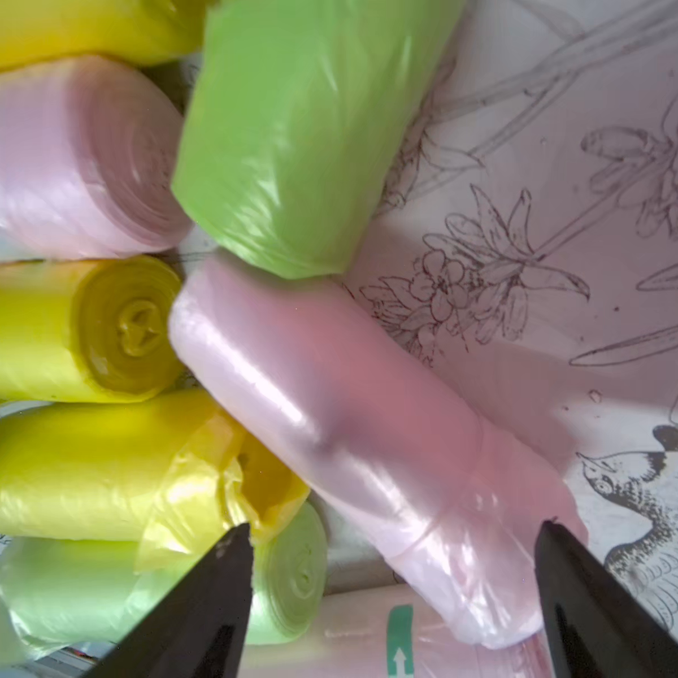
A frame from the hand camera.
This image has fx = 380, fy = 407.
Question: Wedging a spacer between the pink roll near (17, 165) and the green roll near (319, 72), should it be placed just left or right of the pink roll near (17, 165) in the image?
Answer: right

Question: To move the view from the pink roll near (17, 165) over to the green roll near (319, 72), should the camera pan right or left?
Answer: right

